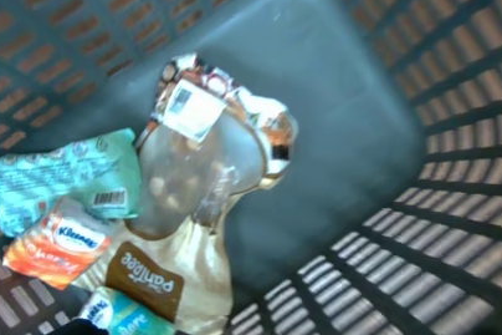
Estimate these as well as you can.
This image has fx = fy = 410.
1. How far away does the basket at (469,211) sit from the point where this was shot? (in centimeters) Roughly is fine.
26cm
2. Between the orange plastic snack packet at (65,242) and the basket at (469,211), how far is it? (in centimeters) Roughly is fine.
29cm
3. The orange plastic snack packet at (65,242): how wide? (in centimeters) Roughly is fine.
7cm
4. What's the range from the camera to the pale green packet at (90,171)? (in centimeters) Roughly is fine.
34cm
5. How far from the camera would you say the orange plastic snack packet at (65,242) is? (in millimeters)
307mm
